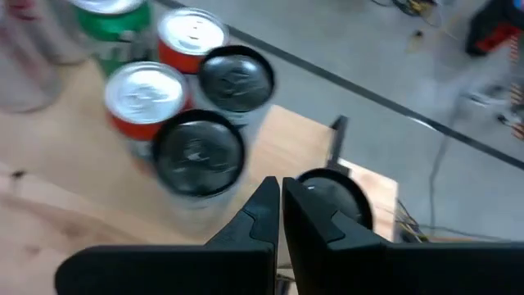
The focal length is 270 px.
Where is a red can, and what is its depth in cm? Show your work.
Pixel: (146, 87)
Opposite edges: (113, 122), (175, 70)
Apparent size = √((175 - 113)² + (122 - 70)²) = 81 px
Real size ≈ 5.9 cm
Distance from the camera = focal length × real size / apparent size = 270 × 5.9 / 81 = 19.7 cm
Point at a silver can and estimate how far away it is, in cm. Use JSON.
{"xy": [44, 15], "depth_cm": 25.6}
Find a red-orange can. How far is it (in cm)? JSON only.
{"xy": [193, 32], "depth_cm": 22.6}
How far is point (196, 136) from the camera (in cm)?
15.3
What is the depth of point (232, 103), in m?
0.167
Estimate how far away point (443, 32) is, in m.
2.214
